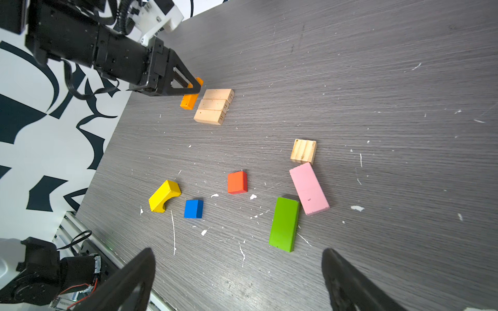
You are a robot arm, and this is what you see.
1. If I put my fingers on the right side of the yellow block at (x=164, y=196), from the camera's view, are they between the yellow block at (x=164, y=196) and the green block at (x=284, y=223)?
Yes
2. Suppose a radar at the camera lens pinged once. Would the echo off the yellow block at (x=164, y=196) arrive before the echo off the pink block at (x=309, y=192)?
No
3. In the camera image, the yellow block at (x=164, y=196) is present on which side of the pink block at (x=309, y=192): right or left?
Left
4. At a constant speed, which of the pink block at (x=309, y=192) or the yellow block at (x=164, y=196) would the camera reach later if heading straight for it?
The yellow block
